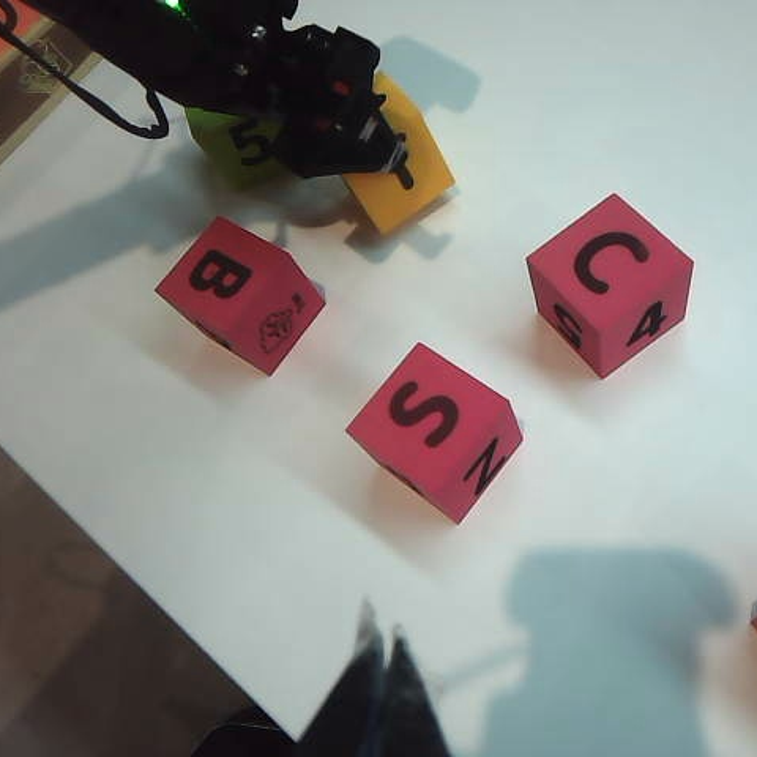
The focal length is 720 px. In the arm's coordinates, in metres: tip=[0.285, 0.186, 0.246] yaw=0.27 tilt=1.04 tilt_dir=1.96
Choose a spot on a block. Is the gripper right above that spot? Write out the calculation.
Block: pixel (609, 279)
Spot straight below the gripper: (546, 720)
Gap right in the image ≈ 0.040 m
Gap up in the image ≈ 0.167 m
Image right, in the arm's axes = (cos(yaw), sin(yaw)) = (cos(0.27), sin(0.27)) = (0.964, 0.267)
Image up, in the arm's axes = (-sin(yaw), cos(yaw)) = (-0.267, 0.964)
Move = gap right × image right + gap up × image up = 0.040 × (0.964, 0.267) + 0.167 × (-0.267, 0.964) = (-0.006, 0.172) m
Target = tip + move = (0.285, 0.186) + (-0.006, 0.172) = (0.279, 0.358) m
Distance to move = √((-0.006)² + 0.172²) = 0.172 m
Lined up (within 0.02 m)? 0.172 ≥ 0.02, so no
